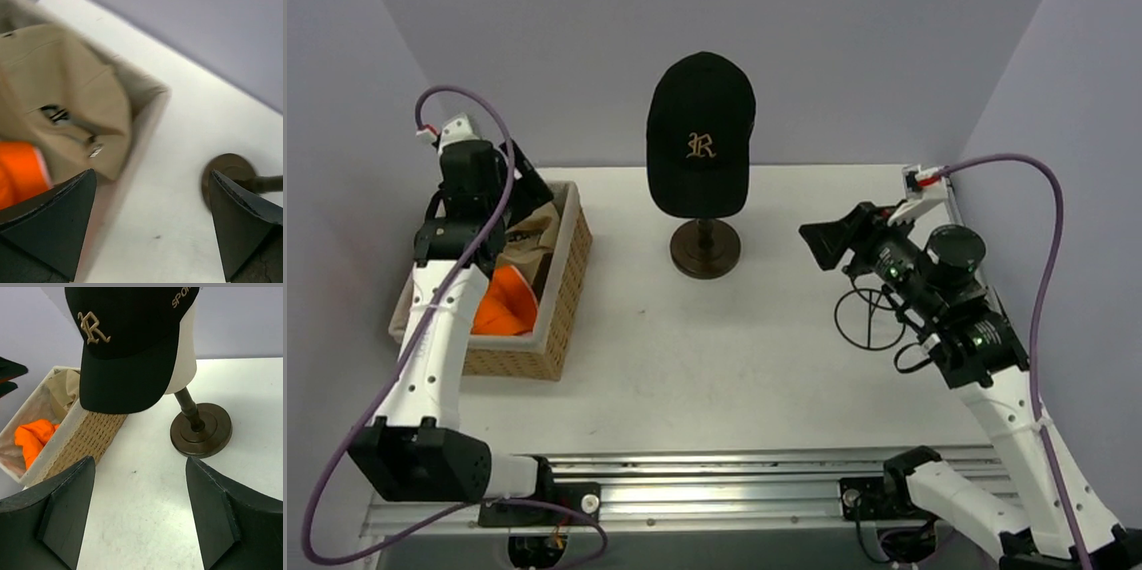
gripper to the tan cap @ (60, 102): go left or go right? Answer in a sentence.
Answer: In this image, the tan cap @ (60, 102) sits on the gripper's left.
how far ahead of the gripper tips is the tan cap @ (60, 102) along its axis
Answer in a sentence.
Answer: Depth-wise, along the approach, the tan cap @ (60, 102) lies in front of the fingers by 6.7 inches.
